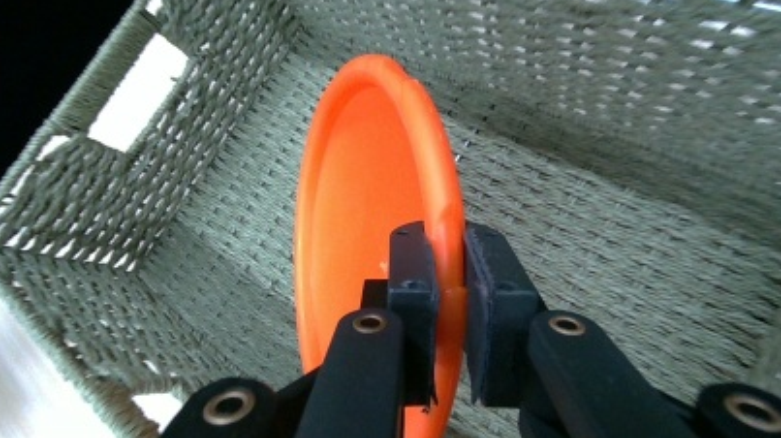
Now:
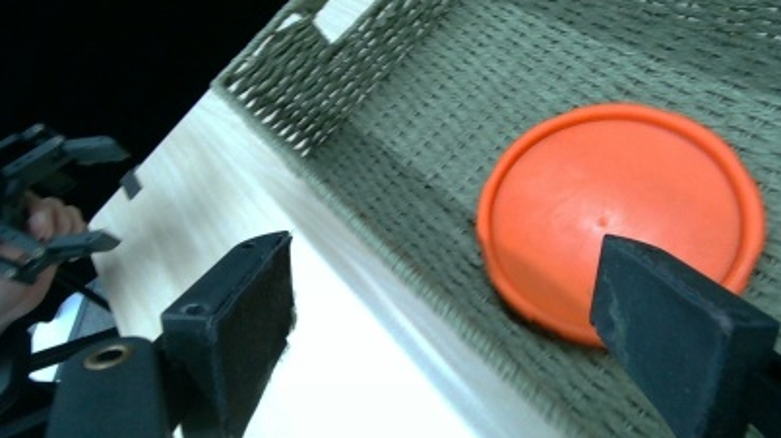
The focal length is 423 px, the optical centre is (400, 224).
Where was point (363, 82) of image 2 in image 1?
[183, 176]
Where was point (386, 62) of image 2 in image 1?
[207, 149]
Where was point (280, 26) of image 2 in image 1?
[40, 153]
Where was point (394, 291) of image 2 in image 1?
hidden
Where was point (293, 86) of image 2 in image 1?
[87, 208]
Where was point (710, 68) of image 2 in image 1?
[525, 140]
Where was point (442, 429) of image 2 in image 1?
out of view
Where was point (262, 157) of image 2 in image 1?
hidden
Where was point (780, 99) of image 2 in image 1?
[587, 173]
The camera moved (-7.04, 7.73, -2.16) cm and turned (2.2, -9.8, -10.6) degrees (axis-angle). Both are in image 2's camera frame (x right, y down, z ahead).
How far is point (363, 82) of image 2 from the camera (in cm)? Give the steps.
Match in image 1: (183, 176)
Lens distortion: small
Corrected for the turn = (183, 176) rotated by (-2.2, 9.8, 10.6) degrees = (278, 165)
Disparity in x = 278 − 363 = -85 px
Pixels from centre = 278 − 400 = -122 px
Depth = (focal length × move right − pixels from centre × move ahead) ÷ disparity = (423 × (-7.04) − (-122) × (-2.16)) ÷ (-85) = (-2977.92 − 263.52) ÷ (-85) = -3241.44 ÷ (-85) = 38.1 cm
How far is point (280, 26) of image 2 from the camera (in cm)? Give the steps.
Match in image 1: (40, 153)
Lens distortion: small
Corrected for the turn = (40, 153) rotated by (-2.2, 9.8, 10.6) degrees = (166, 126)
Disparity in x = 166 − 280 = -114 px
Pixels from centre = 166 − 400 = -234 px
Depth = (focal length × move right − pixels from centre × move ahead) ÷ disparity = (423 × (-7.04) − (-234) × (-2.16)) ÷ (-114) = (-2977.92 − 505.44) ÷ (-114) = -3483.36 ÷ (-114) = 30.6 cm
